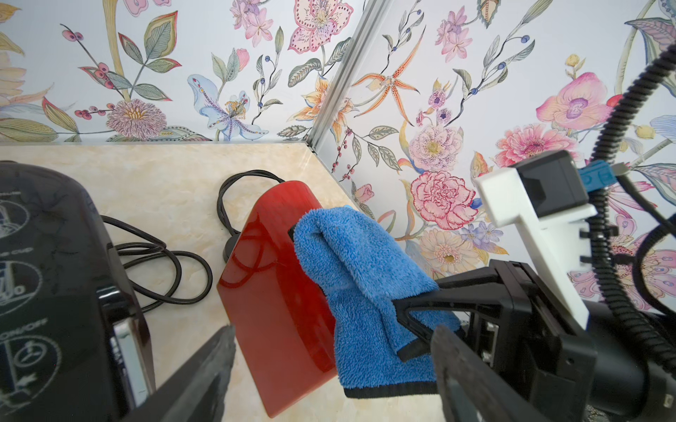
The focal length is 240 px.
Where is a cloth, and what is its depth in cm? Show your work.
Pixel: (366, 278)
Edges: (333, 316), (434, 281)
Size in the image = √((434 - 333)² + (316 - 281)²) = 107 px
Physical size ≈ 8.1 cm
Distance = focal length × physical size / size in the image = 240 × 8.1 / 107 = 18.2 cm
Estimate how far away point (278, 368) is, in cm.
26.7
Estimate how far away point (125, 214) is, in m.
0.356
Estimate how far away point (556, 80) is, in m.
0.418
